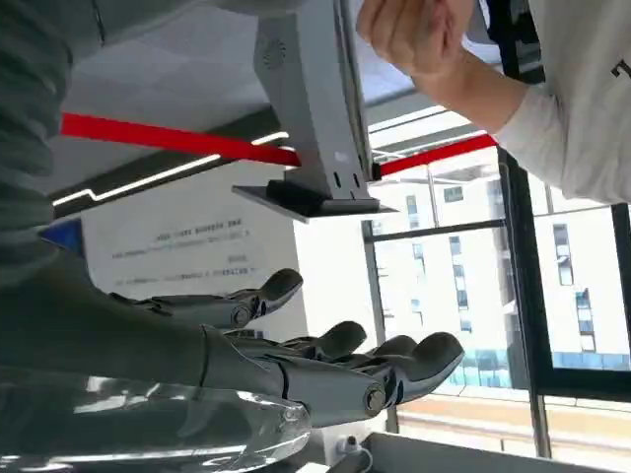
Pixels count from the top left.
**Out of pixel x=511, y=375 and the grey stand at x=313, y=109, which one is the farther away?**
Pixel x=511, y=375

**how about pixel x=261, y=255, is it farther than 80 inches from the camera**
Yep

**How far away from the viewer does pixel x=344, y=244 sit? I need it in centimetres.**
Around 378.2 centimetres

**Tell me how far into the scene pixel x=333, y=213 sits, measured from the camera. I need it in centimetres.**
Around 119.8 centimetres

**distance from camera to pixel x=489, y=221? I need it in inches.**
Around 136.2 inches

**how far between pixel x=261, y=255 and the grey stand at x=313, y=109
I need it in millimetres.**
Around 2273 millimetres

